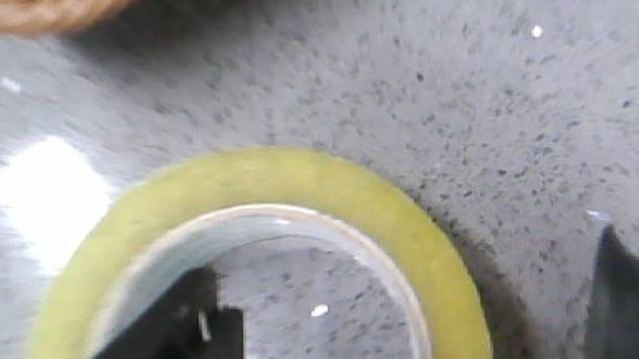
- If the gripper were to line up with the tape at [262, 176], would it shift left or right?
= left
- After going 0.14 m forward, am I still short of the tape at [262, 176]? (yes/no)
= No.
